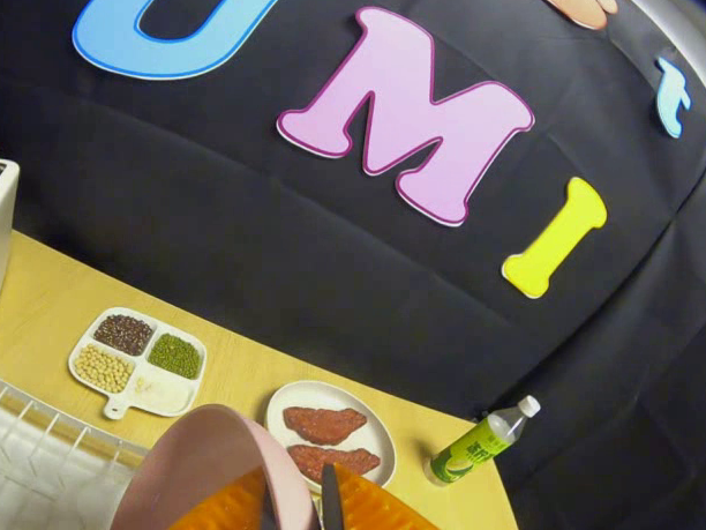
Please report the distance between the lens and the point at (126, 308). Report lengths in inches. Digits only.
17.7

Please report the distance between the lens and the point at (250, 364). Report lengths in inches. Digits only.
20.2

Please report the distance between the lens and the point at (391, 243). Report lengths in inches. Digits only.
24.8

Please report the distance between the lens and the point at (77, 368). Report lengths in inches. Digits only.
12.4

Please report the distance between the lens and the point at (210, 363). Report lengths in inches. Digits only.
18.4

